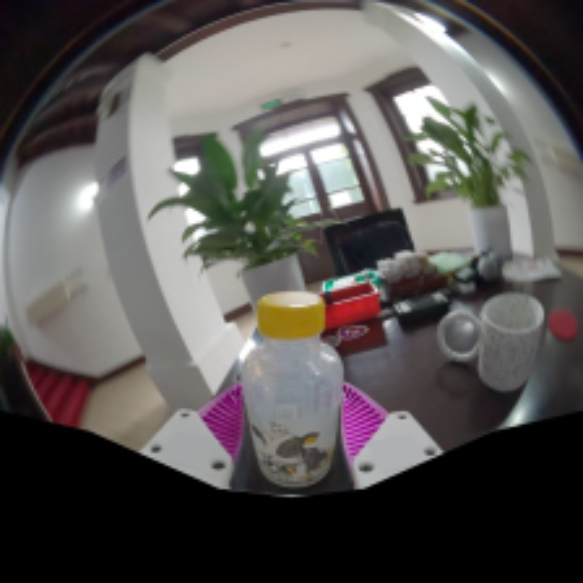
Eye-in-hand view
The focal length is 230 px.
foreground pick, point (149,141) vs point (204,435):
point (204,435)
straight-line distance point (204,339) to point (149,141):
134.2 cm
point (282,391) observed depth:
9.5 cm
